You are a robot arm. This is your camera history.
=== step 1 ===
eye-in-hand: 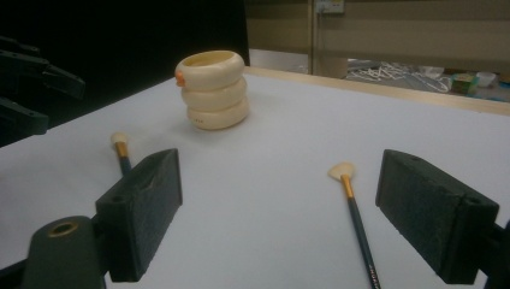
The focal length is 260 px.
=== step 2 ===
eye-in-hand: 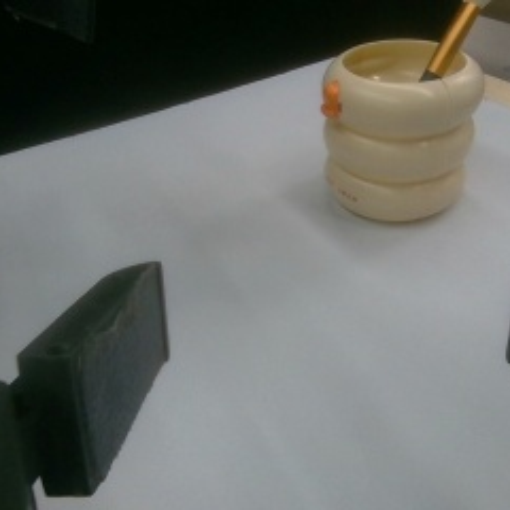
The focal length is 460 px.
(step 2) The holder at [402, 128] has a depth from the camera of 27.6 cm.
